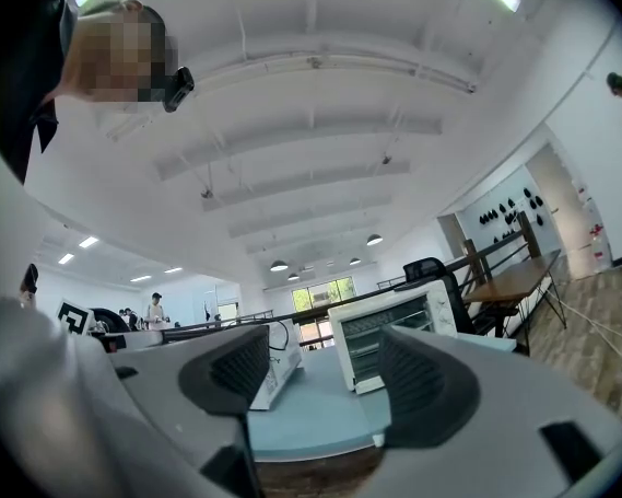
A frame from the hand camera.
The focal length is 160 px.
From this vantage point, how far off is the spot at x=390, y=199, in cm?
About 514.8 centimetres.
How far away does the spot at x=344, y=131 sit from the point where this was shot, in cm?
About 242.6 centimetres.
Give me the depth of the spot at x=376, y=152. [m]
About 3.204 metres.
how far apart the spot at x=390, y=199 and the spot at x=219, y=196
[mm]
About 5177 millimetres.
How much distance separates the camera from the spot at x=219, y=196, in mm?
About 3491 millimetres.
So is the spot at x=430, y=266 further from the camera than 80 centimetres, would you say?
Yep.
